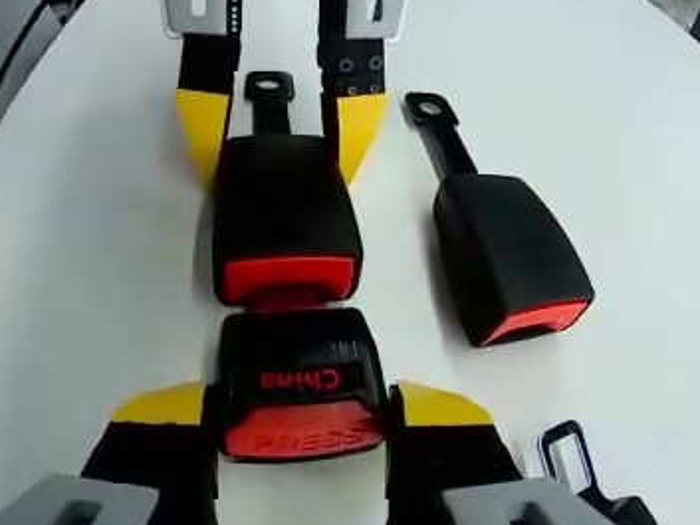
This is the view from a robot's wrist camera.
Prompt: Depth-wise, the surface at (258, 266) or the surface at (554, 54): which comes first?
Response: surface at (258, 266)

Prompt: The surface at (70, 139): more than 70 millimetres from the lens or not?
Response: Yes

Prompt: Has the surface at (258, 286) got more than 90 millimetres of space between it and the camera?
Response: Yes

